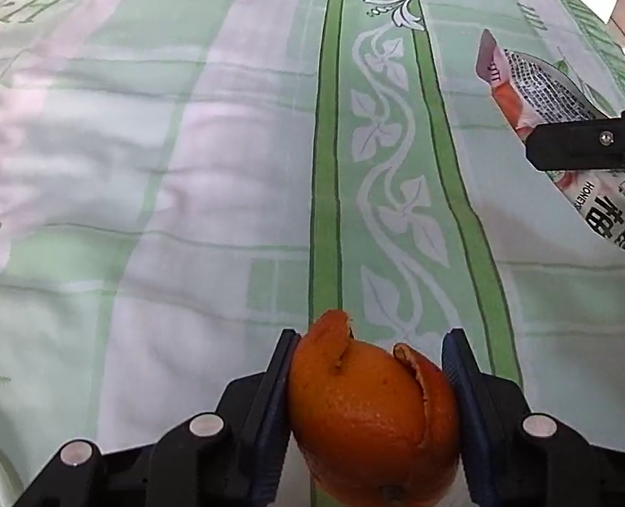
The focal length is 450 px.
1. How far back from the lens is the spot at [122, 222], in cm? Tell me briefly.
From where the picture was taken, the spot at [122, 222] is about 23.5 cm away.
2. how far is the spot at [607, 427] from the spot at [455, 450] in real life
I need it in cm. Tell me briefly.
Straight-line distance, the spot at [455, 450] to the spot at [607, 427]: 15.2 cm.
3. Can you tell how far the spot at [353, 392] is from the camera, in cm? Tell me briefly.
From the viewpoint of this photo, the spot at [353, 392] is 9.1 cm away.
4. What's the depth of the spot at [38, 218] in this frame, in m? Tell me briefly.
The range from the camera to the spot at [38, 218] is 0.231 m.
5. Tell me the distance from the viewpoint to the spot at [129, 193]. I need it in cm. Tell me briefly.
The spot at [129, 193] lies at roughly 24.9 cm from the camera.
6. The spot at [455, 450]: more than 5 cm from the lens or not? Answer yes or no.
yes
